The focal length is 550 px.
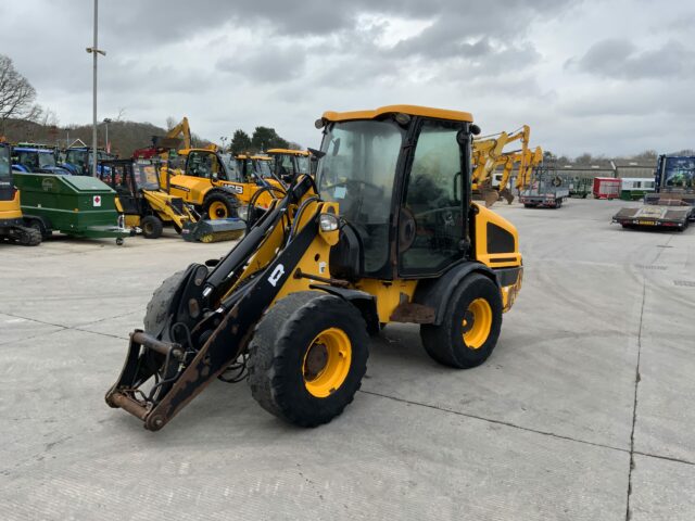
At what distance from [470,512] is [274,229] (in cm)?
236

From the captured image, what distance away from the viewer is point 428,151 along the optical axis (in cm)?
452

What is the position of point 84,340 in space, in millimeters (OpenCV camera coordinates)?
(-2619, 794, 5516)

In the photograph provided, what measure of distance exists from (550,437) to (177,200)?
1304cm

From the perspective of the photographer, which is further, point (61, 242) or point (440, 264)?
point (61, 242)

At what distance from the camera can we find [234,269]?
4047 millimetres

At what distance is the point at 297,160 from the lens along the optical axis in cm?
2061

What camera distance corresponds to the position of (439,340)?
4715mm

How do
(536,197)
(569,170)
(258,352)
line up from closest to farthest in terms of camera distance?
(258,352) < (536,197) < (569,170)

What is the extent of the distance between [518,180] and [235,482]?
32062 millimetres

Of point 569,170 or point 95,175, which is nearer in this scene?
point 95,175

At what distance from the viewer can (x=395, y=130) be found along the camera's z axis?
4371 millimetres

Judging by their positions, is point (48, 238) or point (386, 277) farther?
point (48, 238)

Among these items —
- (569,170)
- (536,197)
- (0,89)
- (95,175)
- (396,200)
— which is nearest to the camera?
(396,200)

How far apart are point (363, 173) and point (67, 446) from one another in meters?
2.84

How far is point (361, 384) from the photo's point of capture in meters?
4.20

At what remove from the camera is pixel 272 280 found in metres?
3.78

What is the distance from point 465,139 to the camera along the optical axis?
4758mm

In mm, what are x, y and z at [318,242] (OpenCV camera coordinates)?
(-212, -132, 4086)

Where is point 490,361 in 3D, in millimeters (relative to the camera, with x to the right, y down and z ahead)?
(1351, 961, 5246)

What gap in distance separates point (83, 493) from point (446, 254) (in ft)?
10.7

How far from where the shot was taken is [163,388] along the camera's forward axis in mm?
3350

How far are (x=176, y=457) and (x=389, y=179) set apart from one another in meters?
2.50
